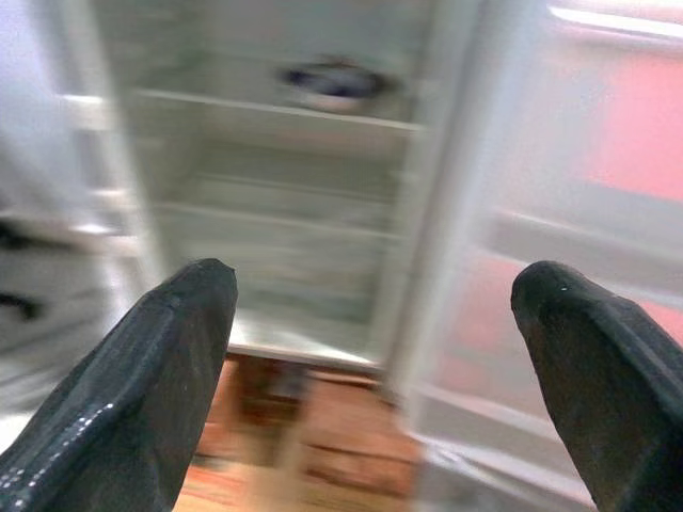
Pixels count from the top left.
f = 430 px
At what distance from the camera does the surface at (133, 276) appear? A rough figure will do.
about 67 centimetres
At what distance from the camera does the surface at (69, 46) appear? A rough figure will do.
about 45 centimetres
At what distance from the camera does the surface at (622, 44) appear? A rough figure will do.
about 27 centimetres
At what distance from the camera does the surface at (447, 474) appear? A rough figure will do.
about 87 centimetres
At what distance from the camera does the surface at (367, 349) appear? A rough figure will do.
about 80 centimetres
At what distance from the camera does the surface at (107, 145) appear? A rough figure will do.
about 53 centimetres
